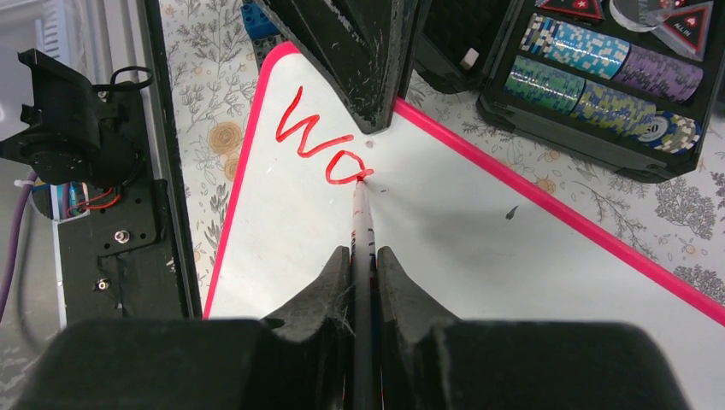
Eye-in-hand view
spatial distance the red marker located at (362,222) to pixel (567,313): 10.4cm
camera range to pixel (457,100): 41.8cm
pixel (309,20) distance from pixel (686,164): 37.9cm
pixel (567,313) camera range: 16.8cm
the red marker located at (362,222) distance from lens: 15.0cm
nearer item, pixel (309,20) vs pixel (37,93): Pixel (309,20)
